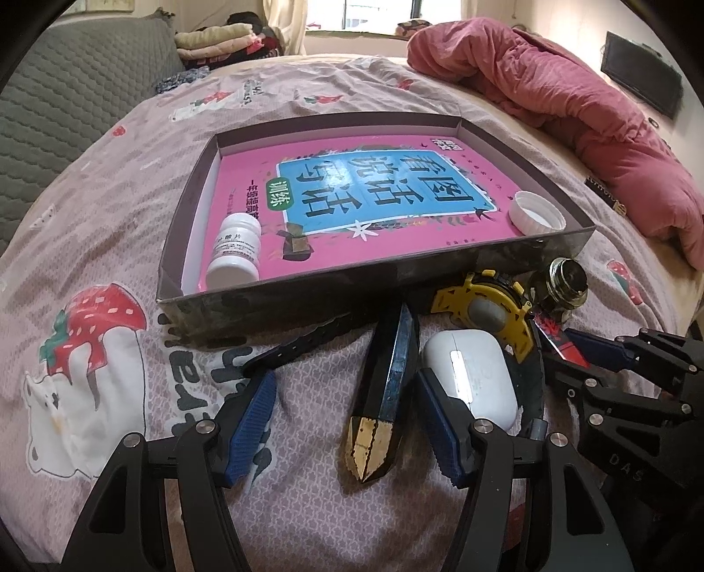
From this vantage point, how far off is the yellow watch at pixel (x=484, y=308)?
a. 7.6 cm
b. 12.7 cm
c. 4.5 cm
b
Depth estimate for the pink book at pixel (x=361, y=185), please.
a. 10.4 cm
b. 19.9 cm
b
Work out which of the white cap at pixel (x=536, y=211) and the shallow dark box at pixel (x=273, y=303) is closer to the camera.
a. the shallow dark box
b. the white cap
a
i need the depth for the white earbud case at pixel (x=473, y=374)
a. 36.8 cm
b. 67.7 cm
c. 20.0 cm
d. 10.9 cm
d
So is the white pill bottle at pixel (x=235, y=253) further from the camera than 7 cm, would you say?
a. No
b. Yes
b
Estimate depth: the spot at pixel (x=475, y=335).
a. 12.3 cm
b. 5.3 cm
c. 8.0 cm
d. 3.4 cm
a
